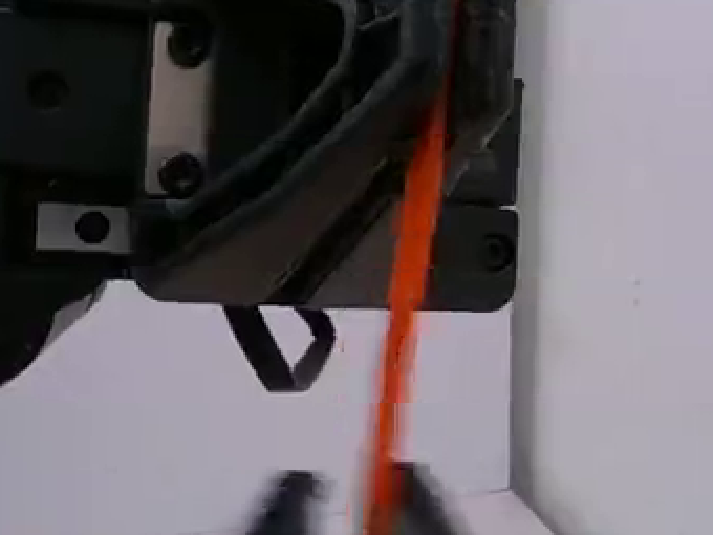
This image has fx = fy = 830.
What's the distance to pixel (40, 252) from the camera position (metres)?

0.144 m

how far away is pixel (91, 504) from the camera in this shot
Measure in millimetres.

815 mm

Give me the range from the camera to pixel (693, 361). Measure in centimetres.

65.6 cm

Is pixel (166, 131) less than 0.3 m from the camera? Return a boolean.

true

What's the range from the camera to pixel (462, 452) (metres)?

0.914 m

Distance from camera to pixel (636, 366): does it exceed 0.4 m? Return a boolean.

true

